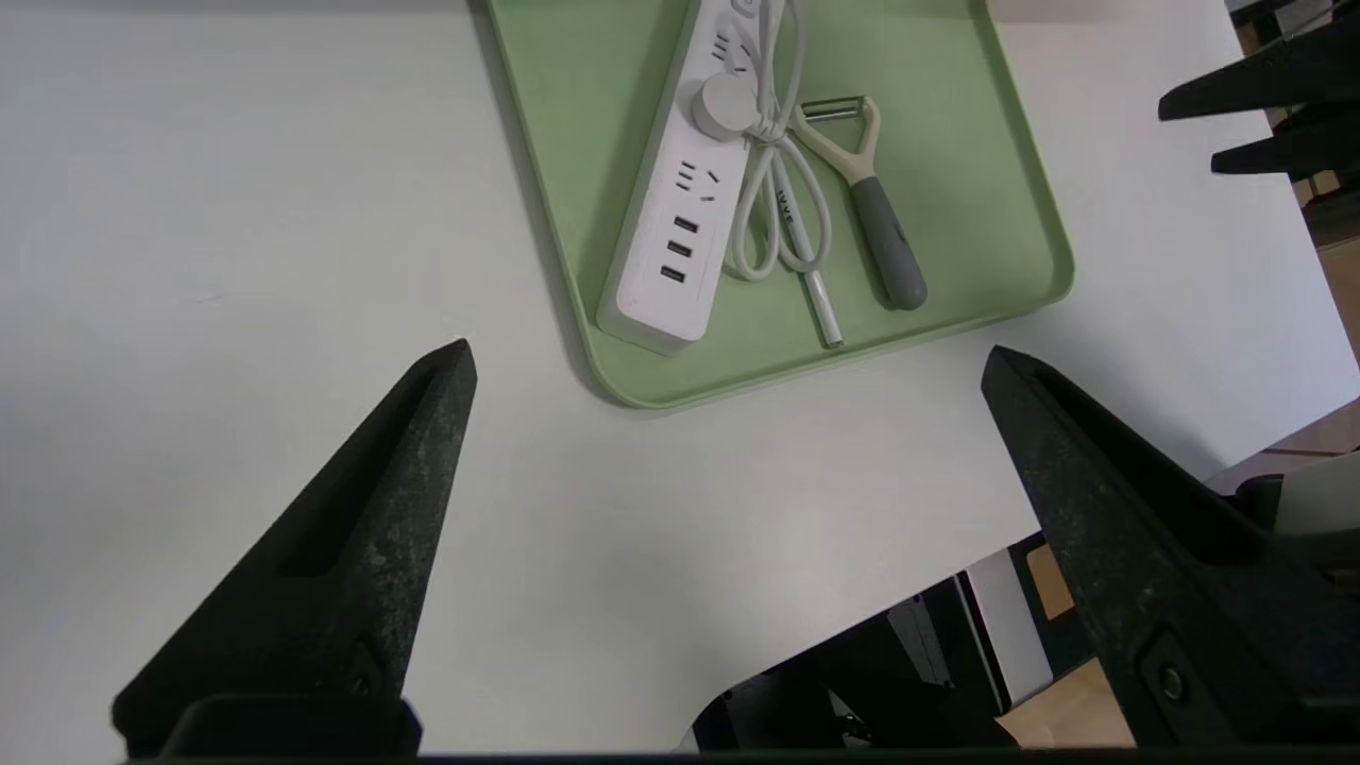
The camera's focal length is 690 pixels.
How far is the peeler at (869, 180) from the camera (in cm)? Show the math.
Actual size ≈ 12.1 cm
Opposite edges: (824, 100), (918, 265)
Size in the image = √((918 − 824)² + (265 − 100)²) = 190 px
Distance = focal length × actual size / size in the image = 690 × 12.1 / 190 = 43.9 cm
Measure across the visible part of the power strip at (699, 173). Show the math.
Actual size ≈ 5.2 cm
Opposite edges: (643, 157), (740, 185)
Size in the image = √((740 − 643)² + (185 − 157)²) = 101 px
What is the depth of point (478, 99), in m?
0.343
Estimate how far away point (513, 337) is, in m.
0.327
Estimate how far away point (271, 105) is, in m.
0.302
